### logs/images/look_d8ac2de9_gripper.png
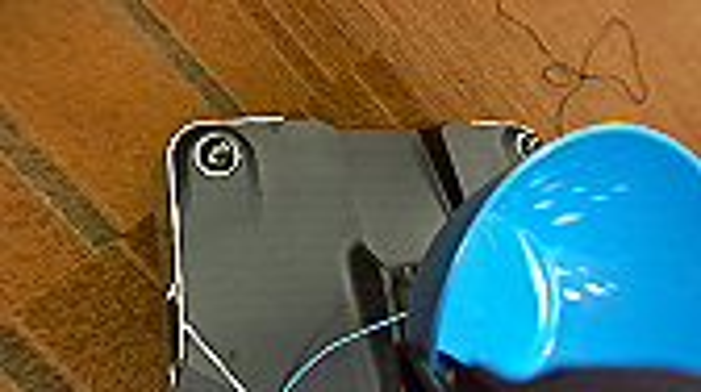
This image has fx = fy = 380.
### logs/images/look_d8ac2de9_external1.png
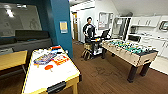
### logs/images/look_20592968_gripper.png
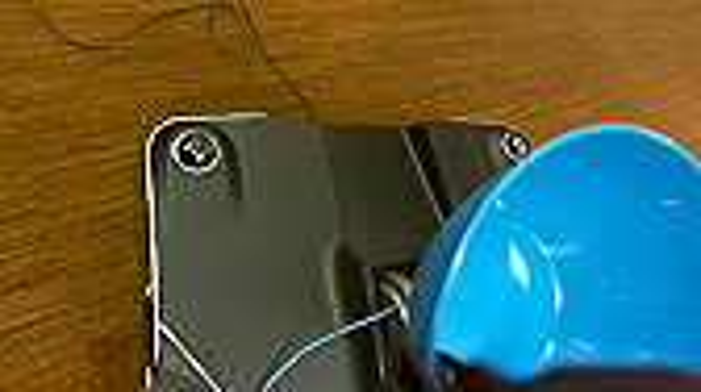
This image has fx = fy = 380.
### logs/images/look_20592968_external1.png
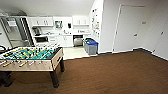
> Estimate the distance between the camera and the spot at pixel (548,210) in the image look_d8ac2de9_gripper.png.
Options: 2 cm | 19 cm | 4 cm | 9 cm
19 cm
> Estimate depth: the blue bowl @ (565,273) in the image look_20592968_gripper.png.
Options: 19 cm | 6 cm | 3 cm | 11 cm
19 cm
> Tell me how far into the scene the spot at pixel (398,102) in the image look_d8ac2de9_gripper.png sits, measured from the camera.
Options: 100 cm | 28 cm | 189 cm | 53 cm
100 cm
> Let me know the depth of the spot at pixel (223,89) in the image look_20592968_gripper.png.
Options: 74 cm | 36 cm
74 cm
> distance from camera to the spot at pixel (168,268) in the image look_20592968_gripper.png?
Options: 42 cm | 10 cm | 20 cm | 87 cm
42 cm
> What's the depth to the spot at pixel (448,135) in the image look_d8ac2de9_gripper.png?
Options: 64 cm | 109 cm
64 cm
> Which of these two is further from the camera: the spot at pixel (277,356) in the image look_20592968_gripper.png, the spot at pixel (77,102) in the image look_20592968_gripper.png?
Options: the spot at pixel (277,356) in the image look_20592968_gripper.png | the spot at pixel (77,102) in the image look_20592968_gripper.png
the spot at pixel (77,102) in the image look_20592968_gripper.png
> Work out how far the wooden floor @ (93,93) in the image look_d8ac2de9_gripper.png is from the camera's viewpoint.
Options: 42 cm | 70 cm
70 cm
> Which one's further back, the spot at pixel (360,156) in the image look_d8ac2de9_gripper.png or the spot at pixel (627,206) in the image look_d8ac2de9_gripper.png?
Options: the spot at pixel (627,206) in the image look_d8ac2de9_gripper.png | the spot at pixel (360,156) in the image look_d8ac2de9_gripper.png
the spot at pixel (360,156) in the image look_d8ac2de9_gripper.png
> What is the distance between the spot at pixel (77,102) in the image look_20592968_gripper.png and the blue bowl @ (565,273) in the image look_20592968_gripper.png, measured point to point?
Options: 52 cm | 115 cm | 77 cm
77 cm
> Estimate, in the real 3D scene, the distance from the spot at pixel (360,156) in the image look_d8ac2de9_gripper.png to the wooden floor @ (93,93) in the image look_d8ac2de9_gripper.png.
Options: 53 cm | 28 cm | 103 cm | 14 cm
53 cm
